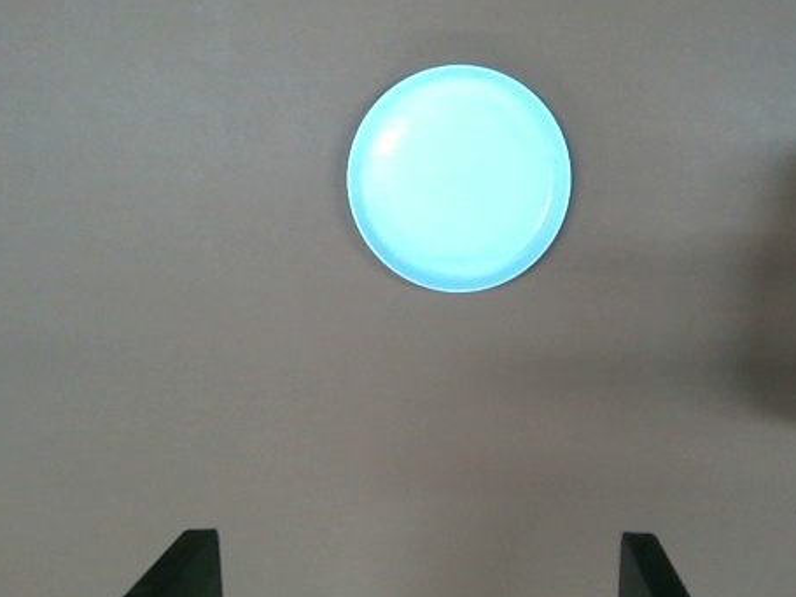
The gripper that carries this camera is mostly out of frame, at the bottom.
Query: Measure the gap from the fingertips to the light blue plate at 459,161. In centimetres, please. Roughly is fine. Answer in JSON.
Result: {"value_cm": 45}
